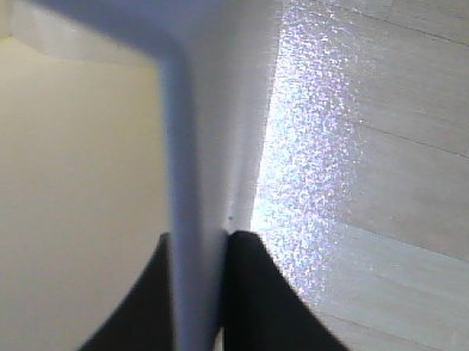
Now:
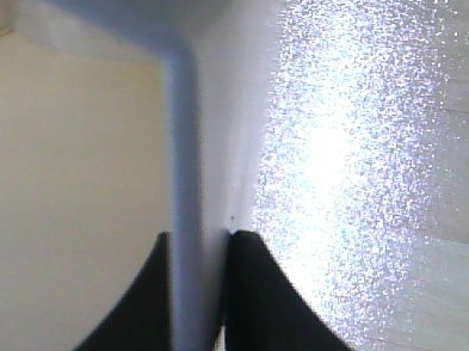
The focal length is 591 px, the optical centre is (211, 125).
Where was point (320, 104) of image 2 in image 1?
hidden
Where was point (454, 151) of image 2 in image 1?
[353, 154]
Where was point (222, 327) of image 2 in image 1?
moved
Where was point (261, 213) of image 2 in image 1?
hidden
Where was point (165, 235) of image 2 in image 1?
on the gripper
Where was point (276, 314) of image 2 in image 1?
on the gripper
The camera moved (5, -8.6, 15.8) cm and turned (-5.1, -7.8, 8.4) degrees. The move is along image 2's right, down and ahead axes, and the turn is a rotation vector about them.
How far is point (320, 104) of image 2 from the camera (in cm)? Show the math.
In image 1: hidden, so can't triangulate
Estimated depth ≈ 56.3 cm
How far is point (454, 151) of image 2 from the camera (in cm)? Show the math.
In image 1: (353, 154)
Lens distortion: small
Corrected for the turn = (353, 154) rotated by (5.1, 7.8, -8.4) degrees = (440, 73)
Parallax in y = 73 - 151 = -78 px
Pixels from centre = 73 - 125 = -52 px
Depth = (focal length * move down - pixels from centre * move ahead) / parallax = (591 * (-8.6) - (-52) * 15.8) / (-78) = (-5082.6 - (-821.6)) / (-78) = -4261 / (-78) = 54.6 cm
